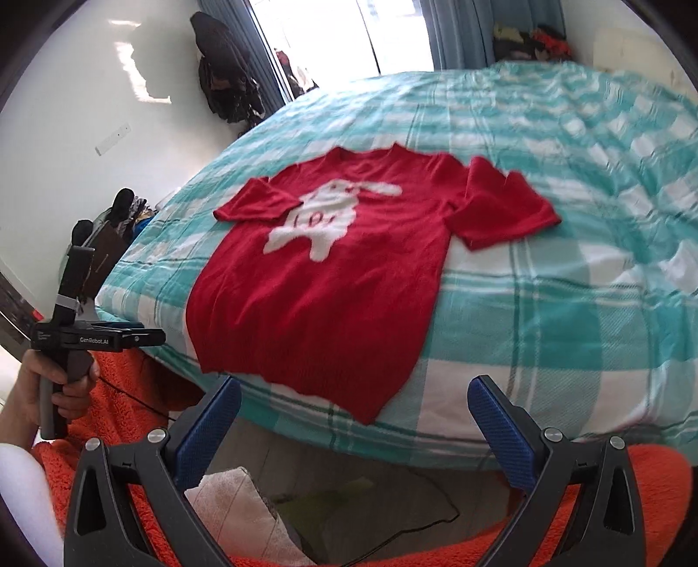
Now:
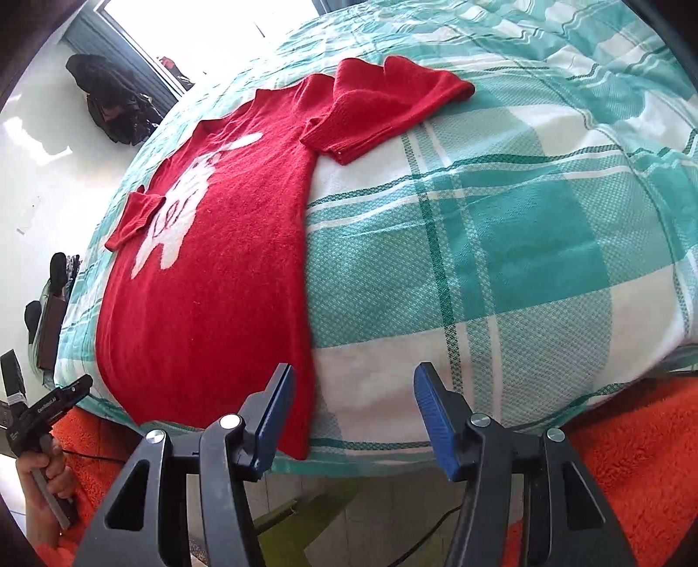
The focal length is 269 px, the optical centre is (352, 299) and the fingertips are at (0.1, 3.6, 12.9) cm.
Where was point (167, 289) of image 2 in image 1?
[315, 277]
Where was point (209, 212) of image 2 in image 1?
[361, 235]
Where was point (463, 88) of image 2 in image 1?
[555, 221]
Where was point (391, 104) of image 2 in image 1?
[508, 215]
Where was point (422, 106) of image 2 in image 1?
[527, 226]
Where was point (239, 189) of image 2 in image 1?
[389, 230]
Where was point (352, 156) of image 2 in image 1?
[477, 246]
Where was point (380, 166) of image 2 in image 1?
[493, 261]
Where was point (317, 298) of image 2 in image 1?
[443, 328]
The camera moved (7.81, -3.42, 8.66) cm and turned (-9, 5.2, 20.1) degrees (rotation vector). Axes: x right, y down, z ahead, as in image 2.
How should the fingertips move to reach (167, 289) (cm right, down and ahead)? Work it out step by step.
Match in image 1: (315, 277)
Lens distortion: too large to triangulate
Estimated depth ≈ 18.8 cm
Right of the camera ≈ -15.7 cm
Down from the camera ≈ -0.9 cm
From the fingertips = (right, down, depth) − fingertips = (-15.7, -0.9, 18.8) − (0.1, 3.6, 12.9) = (-15.8, -4.5, 5.9) cm
If I closed now, would that point be between the fingertips? no
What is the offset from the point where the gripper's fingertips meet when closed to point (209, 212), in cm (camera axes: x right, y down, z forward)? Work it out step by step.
Match in image 1: (361, 235)
Lens distortion: too large to triangulate
Estimated depth ≈ 20.6 cm
Right of the camera ≈ -12.7 cm
Down from the camera ≈ -7.8 cm
From the fingertips = (right, down, depth) − fingertips = (-12.7, -7.8, 20.6) − (0.1, 3.6, 12.9) = (-12.8, -11.4, 7.7) cm
If I closed now, would that point be between the fingertips? no
